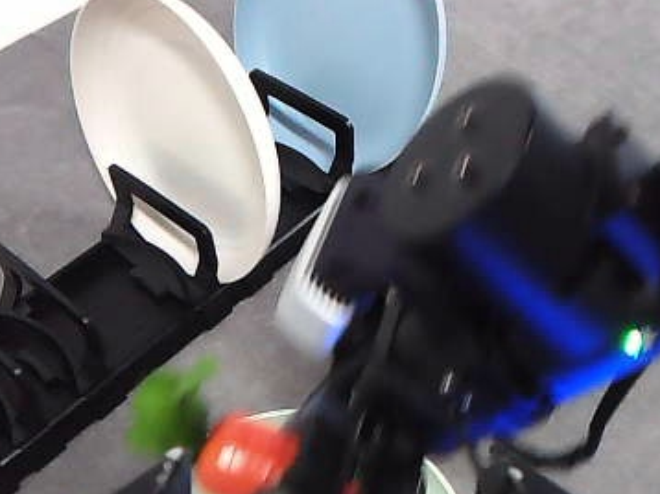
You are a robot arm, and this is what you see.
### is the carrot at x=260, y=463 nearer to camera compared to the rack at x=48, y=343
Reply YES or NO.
YES

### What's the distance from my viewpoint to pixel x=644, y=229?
253 millimetres

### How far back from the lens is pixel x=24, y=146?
739 millimetres

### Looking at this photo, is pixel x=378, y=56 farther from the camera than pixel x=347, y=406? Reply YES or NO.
YES

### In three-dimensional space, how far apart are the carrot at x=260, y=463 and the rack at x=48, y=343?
317 millimetres

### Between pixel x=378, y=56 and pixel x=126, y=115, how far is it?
187 millimetres

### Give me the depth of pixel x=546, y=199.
238 millimetres

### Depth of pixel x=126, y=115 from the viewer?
591 millimetres

